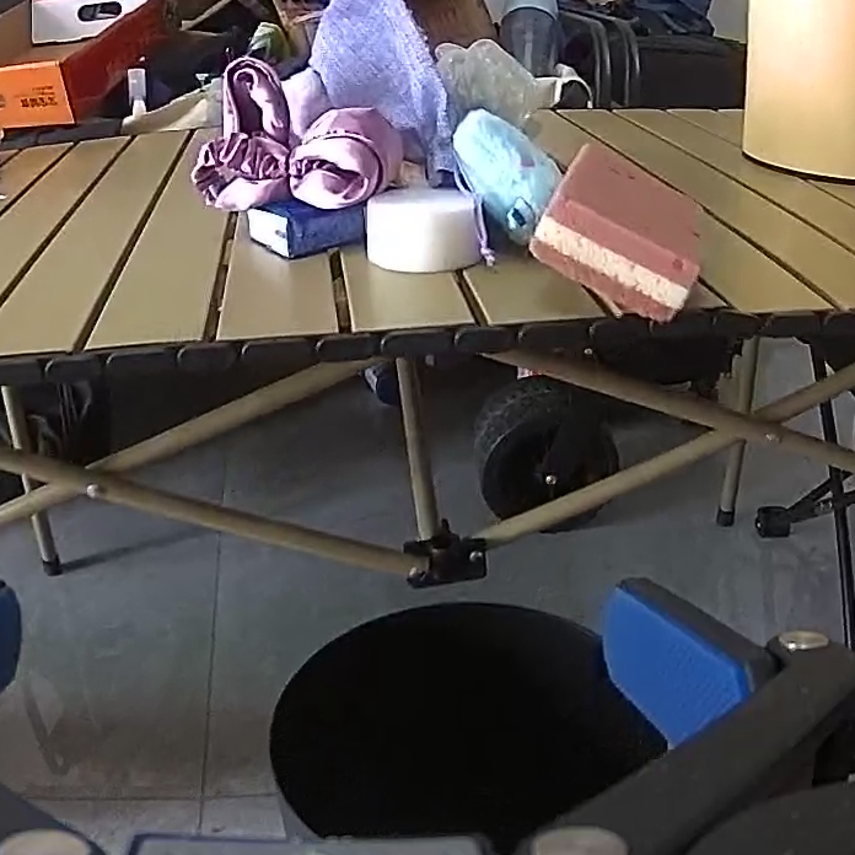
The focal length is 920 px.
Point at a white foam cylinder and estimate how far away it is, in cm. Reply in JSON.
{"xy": [419, 230], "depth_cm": 45.6}
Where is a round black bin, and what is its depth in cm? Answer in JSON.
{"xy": [433, 719], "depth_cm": 58.9}
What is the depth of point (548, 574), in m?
1.000
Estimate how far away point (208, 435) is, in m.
0.516
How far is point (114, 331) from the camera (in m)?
0.424
